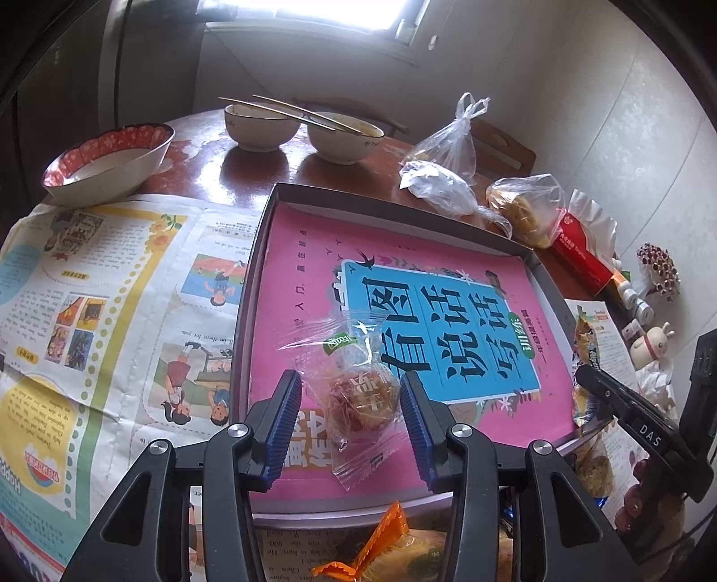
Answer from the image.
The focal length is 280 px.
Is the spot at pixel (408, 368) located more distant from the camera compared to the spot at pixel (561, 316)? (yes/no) No.
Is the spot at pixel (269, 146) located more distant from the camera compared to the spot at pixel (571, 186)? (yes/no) No.
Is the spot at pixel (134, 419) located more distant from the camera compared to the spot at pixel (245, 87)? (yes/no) No.
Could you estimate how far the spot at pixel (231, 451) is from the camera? About 2.6 in.
